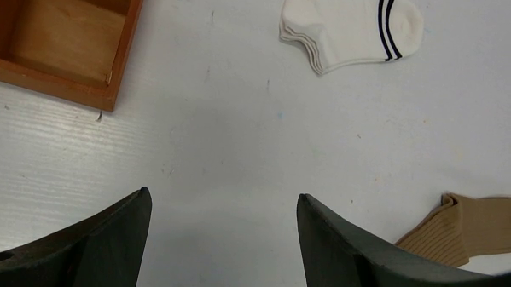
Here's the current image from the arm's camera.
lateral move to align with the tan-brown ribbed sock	Right: 0.30 m
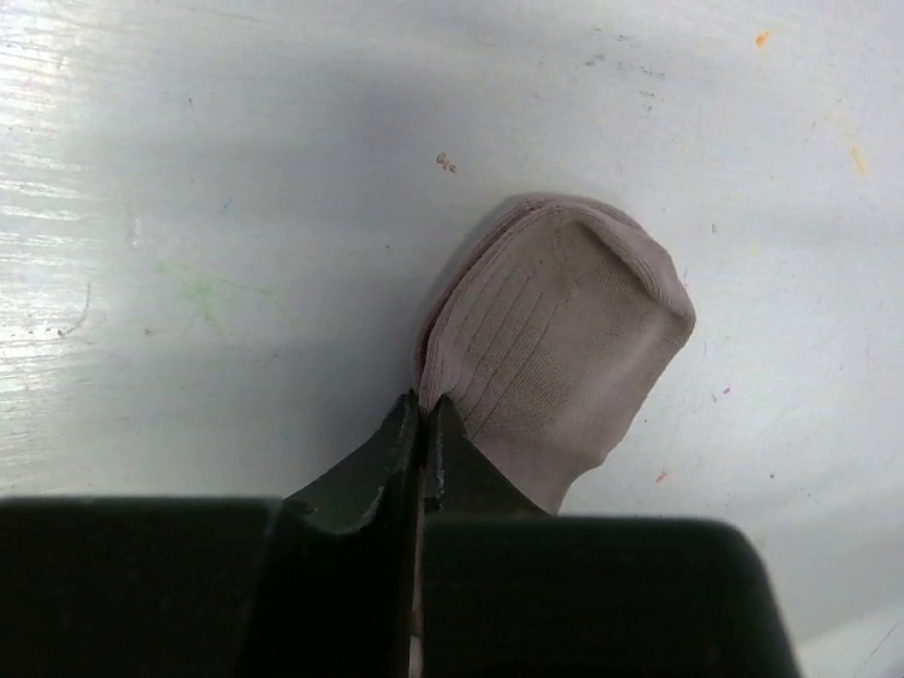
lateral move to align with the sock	Right: 0.04 m
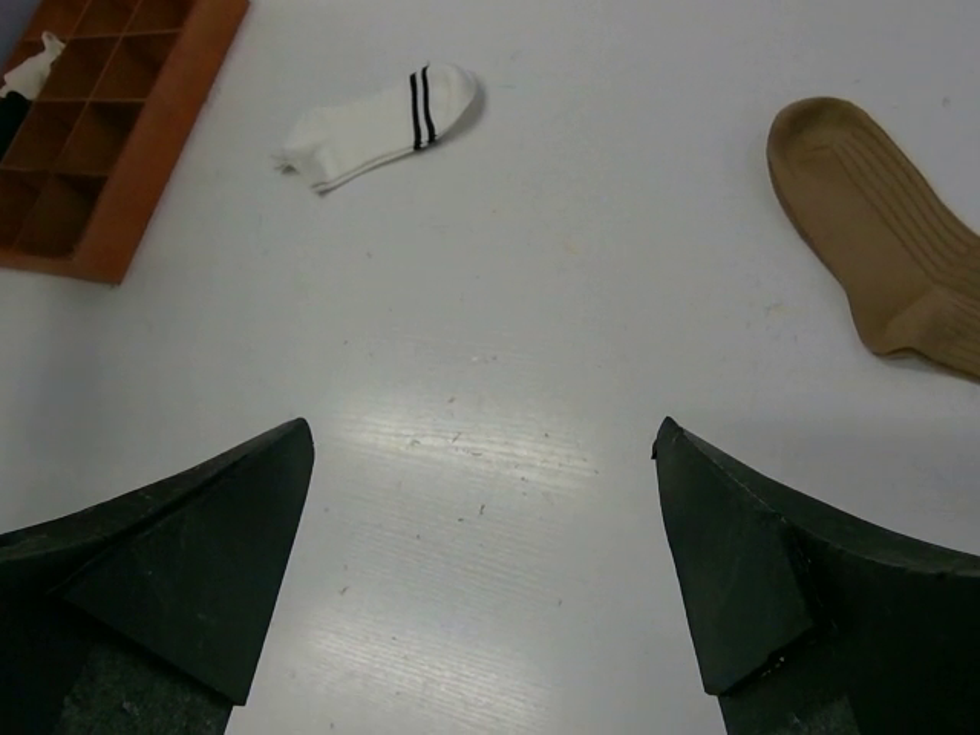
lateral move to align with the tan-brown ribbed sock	Right: 0.24 m
